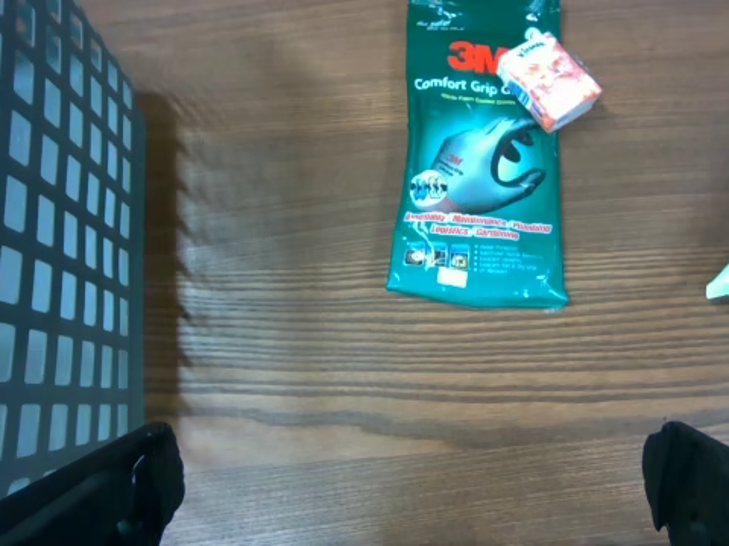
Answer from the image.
Q: How far is the grey basket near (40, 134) in front of your fingers, counting only the direction they point?
A: Looks like 19.8 centimetres.
Q: Relative to the gripper, how far over to the left or right is the grey basket?
A: Roughly 20.5 centimetres left.
Q: Check the wrist cam and decide if the hand goes up or down to aim at the grey basket.
A: Up in the wrist-cam view.
